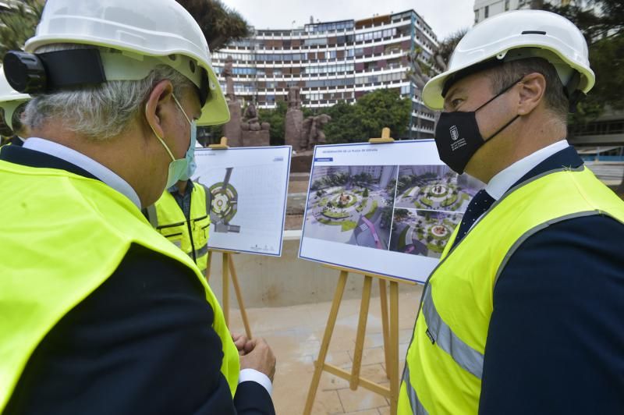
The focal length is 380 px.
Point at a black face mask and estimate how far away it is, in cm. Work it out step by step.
Location: (462, 135)
Endpoints: (440, 159), (520, 78)
Size in pixels = √((520 − 440)² + (159 − 78)²) = 114 px
True size ≈ 20.0 cm
Distance from the camera = focal length × true size ÷ size in pixels = 380 × 20.0 ÷ 114 = 66.7 cm
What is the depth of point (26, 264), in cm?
34.2
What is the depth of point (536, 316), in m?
0.420
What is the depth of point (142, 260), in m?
0.375
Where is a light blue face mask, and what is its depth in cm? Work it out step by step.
Location: (181, 163)
Endpoints: (175, 95), (179, 180)
Size in pixels = √((179 − 175)² + (180 − 95)²) = 85 px
True size ≈ 13.0 cm
Distance from the camera = focal length × true size ÷ size in pixels = 380 × 13.0 ÷ 85 = 58.1 cm
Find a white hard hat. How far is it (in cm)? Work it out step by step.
Location: (515, 47)
Endpoints: (427, 82), (583, 38)
Size in pixels = √((583 − 427)² + (82 − 38)²) = 162 px
True size ≈ 26.2 cm
Distance from the camera = focal length × true size ÷ size in pixels = 380 × 26.2 ÷ 162 = 61.5 cm
